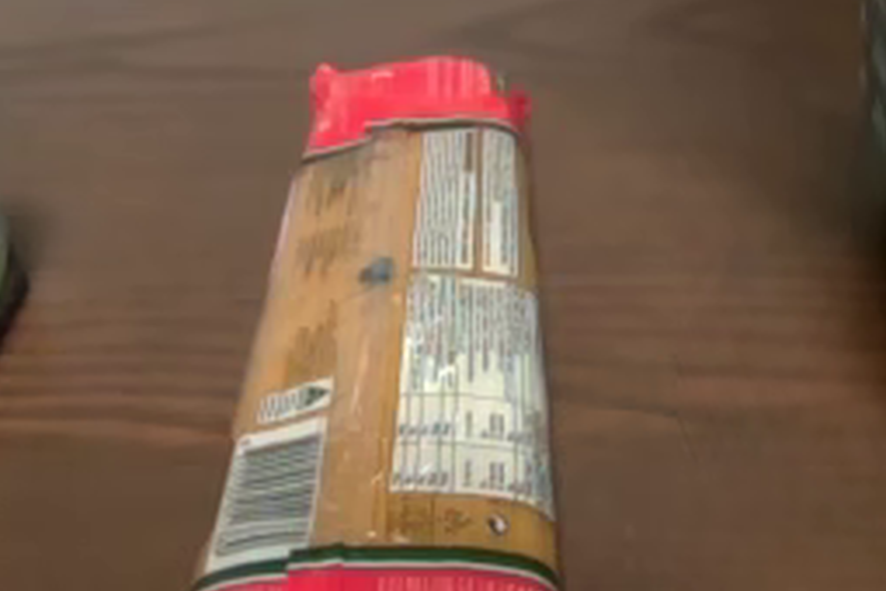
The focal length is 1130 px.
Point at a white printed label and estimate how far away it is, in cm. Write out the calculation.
Location: (474, 391)
Opposite edges: (399, 386), (545, 399)
Apparent size = sqrt((545 - 399)^2 + (399 - 386)^2) = 147 px
Real size ≈ 4.0 cm
Distance from the camera = focal length * real size / apparent size = 1130 * 4.0 / 147 = 30.7 cm
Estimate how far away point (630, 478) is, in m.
0.314
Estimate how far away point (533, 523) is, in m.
0.272
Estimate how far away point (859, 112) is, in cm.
45.5
